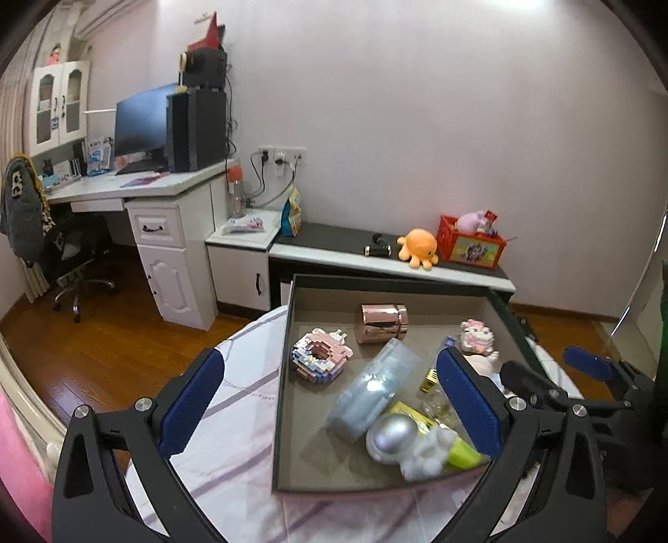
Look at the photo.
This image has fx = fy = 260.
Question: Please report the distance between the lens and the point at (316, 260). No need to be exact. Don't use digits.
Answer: forty-one inches

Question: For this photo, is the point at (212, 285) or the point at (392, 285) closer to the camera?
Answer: the point at (392, 285)

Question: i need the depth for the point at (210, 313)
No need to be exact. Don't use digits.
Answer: forty-seven inches

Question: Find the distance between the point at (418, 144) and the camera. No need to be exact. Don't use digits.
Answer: forty-two inches

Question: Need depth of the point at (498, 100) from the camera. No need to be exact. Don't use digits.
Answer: thirty-four inches

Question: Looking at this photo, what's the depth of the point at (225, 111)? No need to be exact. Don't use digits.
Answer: thirty-nine inches

